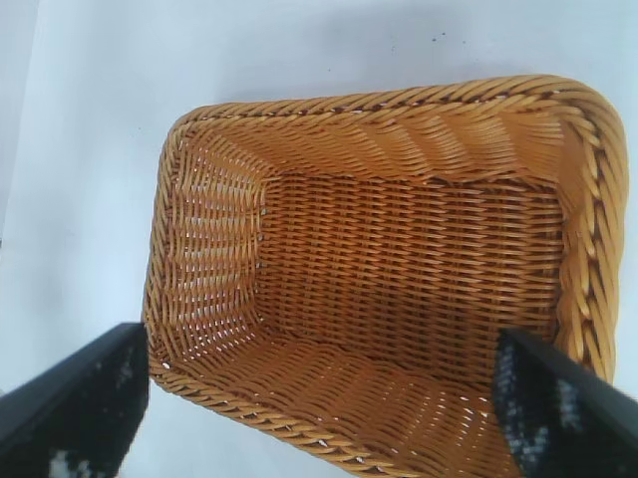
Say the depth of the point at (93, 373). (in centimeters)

It's roughly 9.4 cm from the lens.

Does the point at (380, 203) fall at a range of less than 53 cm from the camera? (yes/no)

Yes.

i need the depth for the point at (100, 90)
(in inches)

I'd estimate 21.3 in.

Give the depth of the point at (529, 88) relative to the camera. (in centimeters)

Maybe 21.6 cm.

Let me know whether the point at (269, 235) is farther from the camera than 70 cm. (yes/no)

No.

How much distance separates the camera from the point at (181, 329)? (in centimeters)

35.4 cm, roughly.

